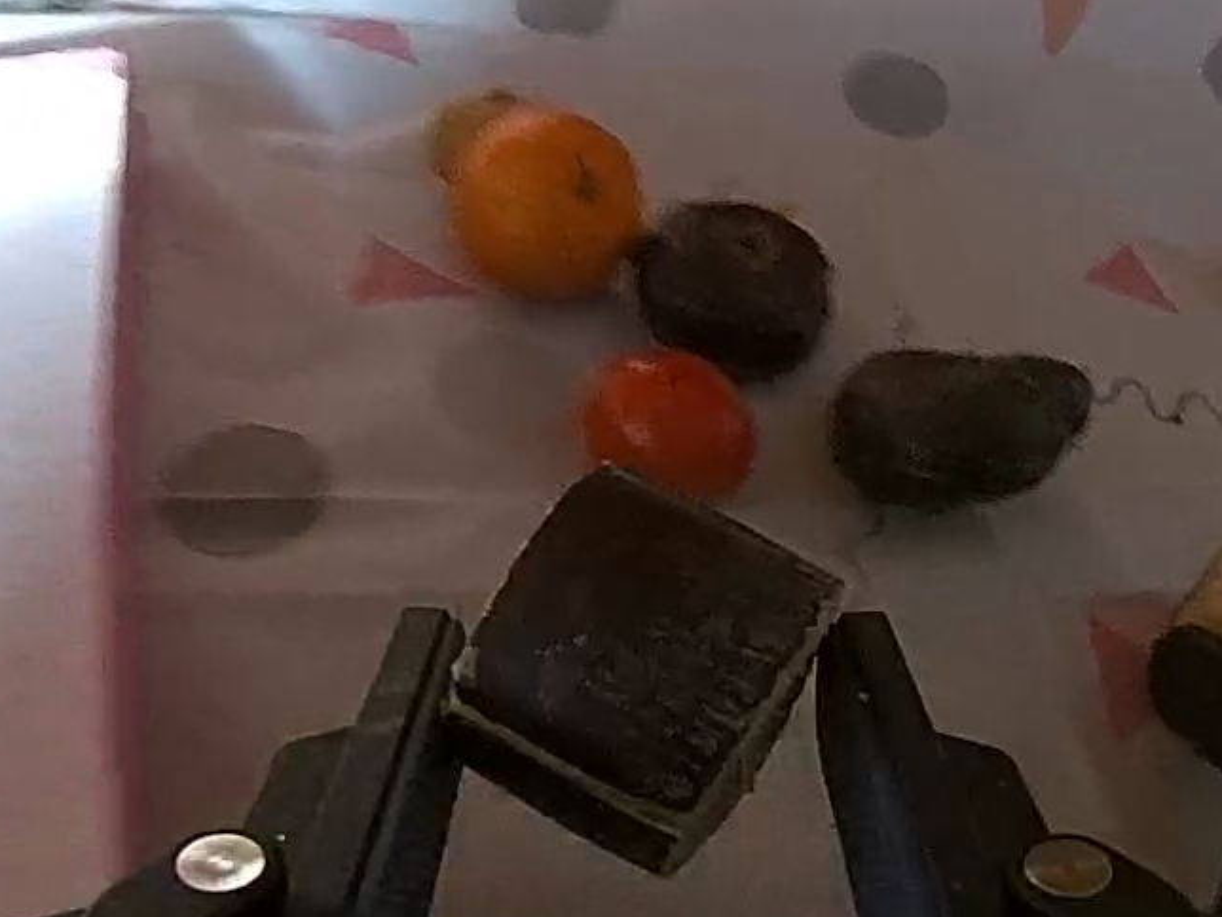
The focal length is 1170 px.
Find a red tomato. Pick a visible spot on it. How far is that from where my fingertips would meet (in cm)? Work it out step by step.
Where the fingertips would meet: pixel (635, 636), depth ≈ 13.1 cm
Red tomato: pixel (663, 418), depth ≈ 20.4 cm
Forward = object depth - fingertip depth = 20.4 - 13.1 = 7.3 cm
Right of the fingertips ≈ 0.5 cm
Down from the fingertips ≈ -2.0 cm
Straight-line distance = √(forward² + right² + down²) = √(7.3² + 0.5² + (-2.0)²) = 7.6 cm
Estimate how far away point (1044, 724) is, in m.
0.186
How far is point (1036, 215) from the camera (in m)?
0.304
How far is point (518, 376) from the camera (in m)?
0.231
